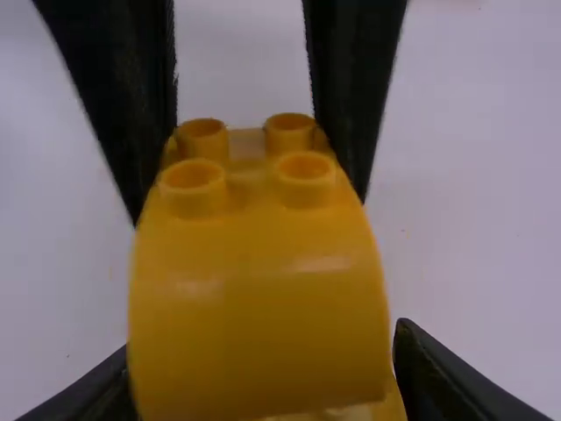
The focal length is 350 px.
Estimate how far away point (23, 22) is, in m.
0.244
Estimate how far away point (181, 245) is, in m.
0.048
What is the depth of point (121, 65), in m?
0.049
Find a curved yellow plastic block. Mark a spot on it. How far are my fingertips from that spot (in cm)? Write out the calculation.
Where the fingertips would meet: pixel (284, 340), depth ≈ 9.5 cm
Curved yellow plastic block: pixel (258, 313), depth ≈ 4.6 cm
Ahead = object depth - fingertip depth = 4.6 - 9.5 = -4.9 cm
Right of the fingertips ≈ -0.4 cm
Down from the fingertips ≈ -2.2 cm
Total distance = √(ahead² + right² + down²) = √((-4.9)² + (-0.4)² + (-2.2)²) = 5.4 cm
